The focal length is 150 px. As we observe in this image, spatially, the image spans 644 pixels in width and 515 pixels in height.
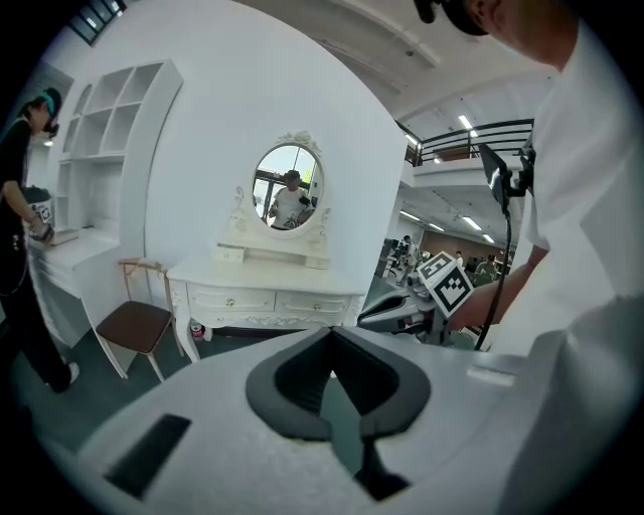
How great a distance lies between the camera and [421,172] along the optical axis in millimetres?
3483

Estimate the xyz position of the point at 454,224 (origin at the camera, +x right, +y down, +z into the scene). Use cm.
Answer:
(550.4, -138.5, 522.9)

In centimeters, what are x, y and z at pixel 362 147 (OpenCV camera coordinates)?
(31.6, -91.8, 108.2)

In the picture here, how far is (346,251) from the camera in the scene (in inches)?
51.67

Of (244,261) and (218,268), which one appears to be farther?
(244,261)

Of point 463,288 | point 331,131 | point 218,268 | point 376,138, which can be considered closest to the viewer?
point 463,288

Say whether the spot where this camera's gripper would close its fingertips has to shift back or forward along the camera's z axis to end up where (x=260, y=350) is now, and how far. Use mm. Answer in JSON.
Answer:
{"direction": "back", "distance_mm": 36}

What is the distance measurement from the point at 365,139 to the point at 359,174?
0.33m

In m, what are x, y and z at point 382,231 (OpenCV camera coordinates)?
(0.576, -0.253, 1.438)

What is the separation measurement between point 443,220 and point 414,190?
2840 mm

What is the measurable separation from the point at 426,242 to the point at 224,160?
781.1cm

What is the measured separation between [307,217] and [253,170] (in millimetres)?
497

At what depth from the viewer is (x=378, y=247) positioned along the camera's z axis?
1471mm

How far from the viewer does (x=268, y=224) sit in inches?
40.13

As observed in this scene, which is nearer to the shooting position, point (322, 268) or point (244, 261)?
point (244, 261)

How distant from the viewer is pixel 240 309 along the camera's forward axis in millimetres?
655

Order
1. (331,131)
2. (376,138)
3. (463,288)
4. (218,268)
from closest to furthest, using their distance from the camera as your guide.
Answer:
(463,288), (218,268), (331,131), (376,138)

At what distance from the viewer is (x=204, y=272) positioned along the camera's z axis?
2.027 feet

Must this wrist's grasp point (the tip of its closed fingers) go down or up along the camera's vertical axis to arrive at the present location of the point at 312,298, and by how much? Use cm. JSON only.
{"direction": "down", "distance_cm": 16.0}

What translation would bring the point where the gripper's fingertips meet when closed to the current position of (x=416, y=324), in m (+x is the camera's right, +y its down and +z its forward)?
(0.140, 0.056, 0.102)

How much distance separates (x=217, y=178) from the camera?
807mm

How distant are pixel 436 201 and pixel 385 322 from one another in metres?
5.55

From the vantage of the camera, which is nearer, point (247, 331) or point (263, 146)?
point (263, 146)

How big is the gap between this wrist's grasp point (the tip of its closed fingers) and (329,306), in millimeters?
745

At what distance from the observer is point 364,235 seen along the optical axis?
4.425 ft

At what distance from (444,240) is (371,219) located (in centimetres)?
707.5

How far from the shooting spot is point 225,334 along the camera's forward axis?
3.728ft
